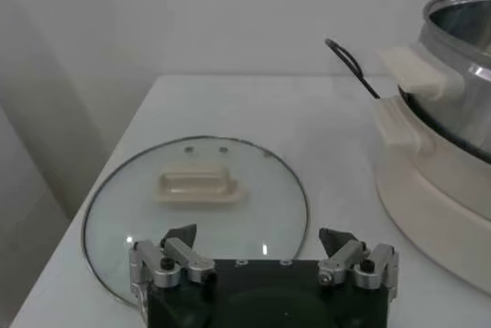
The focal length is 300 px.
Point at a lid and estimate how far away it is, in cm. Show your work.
Position in the image: (209, 182)
Edges: (82, 243), (298, 180)
Apparent size = sqrt((298 - 82)^2 + (243 - 180)^2) = 225 px
True size ≈ 28.0 cm
Distance = focal length * true size / apparent size = 300 * 28.0 / 225 = 37.3 cm
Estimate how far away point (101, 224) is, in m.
0.367
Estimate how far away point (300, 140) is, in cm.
49.1
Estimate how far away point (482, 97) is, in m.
0.228
